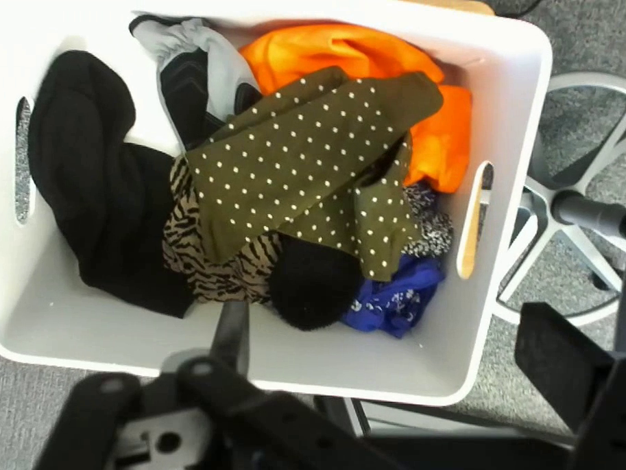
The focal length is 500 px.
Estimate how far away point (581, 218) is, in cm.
89.7
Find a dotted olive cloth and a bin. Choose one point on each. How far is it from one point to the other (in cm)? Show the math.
Dotted olive cloth: pixel (283, 172), depth: about 41.1 cm
Bin: pixel (57, 323), depth: about 43.1 cm
Gap across the image: about 23.1 cm
Depth gap = 43.1 - 41.1 = 2.0 cm
Distance = sqrt(gap across the image^2 + depth gap^2) = sqrt(23.1^2 + 2.0^2) = 23.2 cm
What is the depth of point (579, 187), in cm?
100.7
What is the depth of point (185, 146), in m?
0.465
